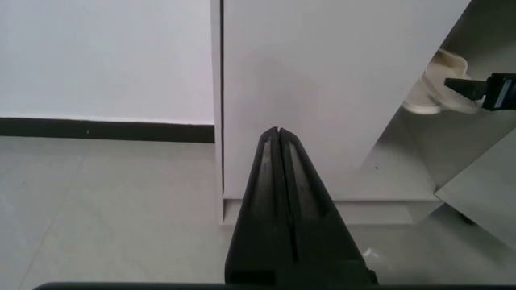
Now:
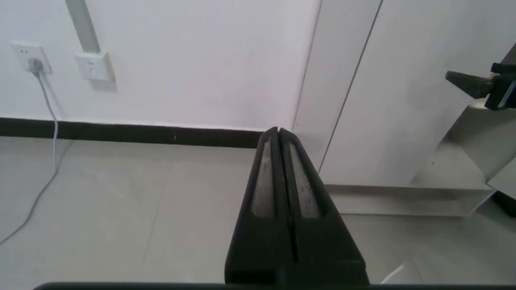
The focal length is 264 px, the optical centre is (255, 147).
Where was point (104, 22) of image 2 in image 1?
out of view
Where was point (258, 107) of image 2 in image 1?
[174, 97]
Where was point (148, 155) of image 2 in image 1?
[55, 151]
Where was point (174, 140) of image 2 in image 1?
[86, 134]
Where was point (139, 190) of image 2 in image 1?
[35, 195]
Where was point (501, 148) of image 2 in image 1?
[453, 153]
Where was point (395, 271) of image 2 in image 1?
out of view
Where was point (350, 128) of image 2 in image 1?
[235, 138]
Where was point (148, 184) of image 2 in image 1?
[47, 188]
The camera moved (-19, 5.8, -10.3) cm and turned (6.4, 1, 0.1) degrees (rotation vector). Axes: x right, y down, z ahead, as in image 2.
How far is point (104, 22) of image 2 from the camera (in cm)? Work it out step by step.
Same point in image 1: out of view, so can't triangulate
Depth ≈ 52.6 cm
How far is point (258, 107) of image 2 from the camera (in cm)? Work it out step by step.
Same point in image 1: (174, 97)
Lens distortion: small
Without the rotation = (174, 97) rotated by (-6.4, -1, -0.1) degrees = (170, 127)
Shift in x = 170 - 258 = -88 px
Pixels from centre = 170 - 255 = -85 px
Depth = (focal length · move right - pixels from centre · move ahead) / shift = (264 · (-19) - (-85) · (-10.3)) / (-88) = (-5016 - 875.5) / (-88) = -5891.5 / (-88) = 66.9 cm
